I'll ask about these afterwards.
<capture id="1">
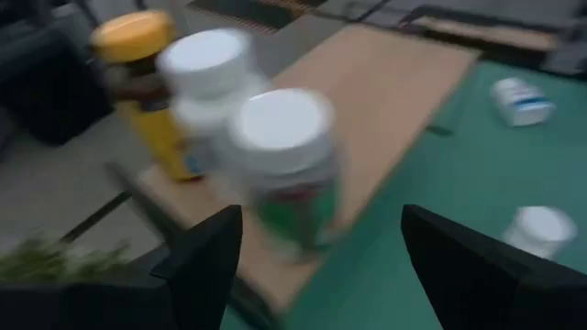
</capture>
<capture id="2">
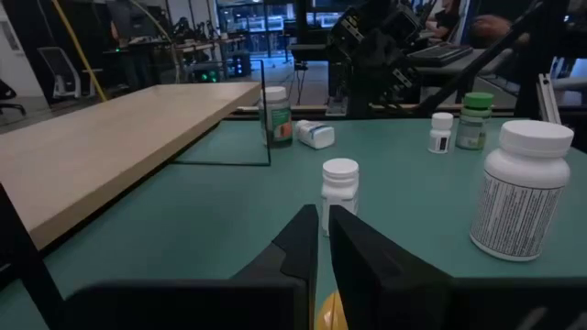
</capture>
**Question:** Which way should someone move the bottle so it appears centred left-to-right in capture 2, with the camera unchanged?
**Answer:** left

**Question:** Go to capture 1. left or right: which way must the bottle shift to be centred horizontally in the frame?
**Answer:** right

